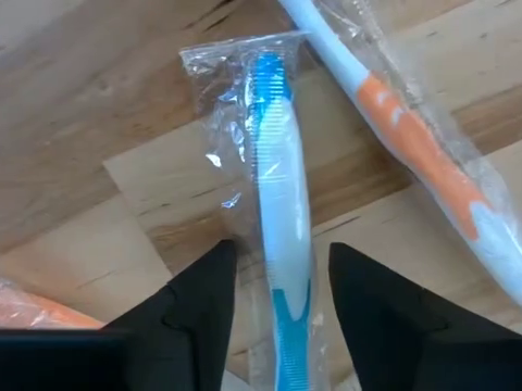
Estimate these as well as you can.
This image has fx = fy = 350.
1. Is the fingertip distance to the orange toothbrush seen at (x=432, y=163) shorter than 2.5 in? (yes/no)
yes
2. In the gripper's camera frame: up or down to point at the blue toothbrush seen at (x=281, y=235)? Use a full sentence.
To aim directly at the blue toothbrush seen at (x=281, y=235), the end effector must shift, in its own camera frame, up.
